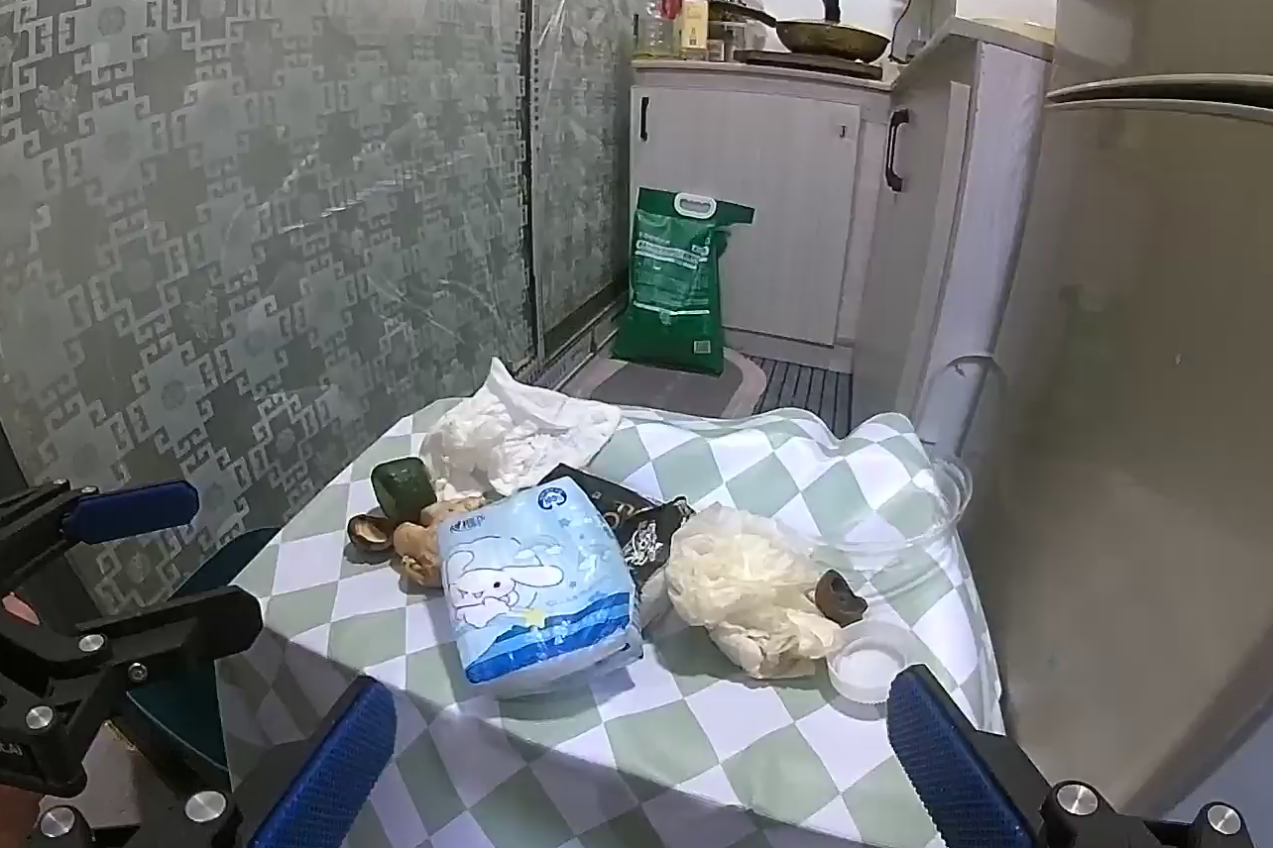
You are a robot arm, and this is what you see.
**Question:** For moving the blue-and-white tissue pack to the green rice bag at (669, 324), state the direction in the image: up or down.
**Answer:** Up

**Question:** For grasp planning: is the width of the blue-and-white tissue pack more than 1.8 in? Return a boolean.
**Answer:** True

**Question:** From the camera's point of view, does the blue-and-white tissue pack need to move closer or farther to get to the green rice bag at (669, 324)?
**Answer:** Farther

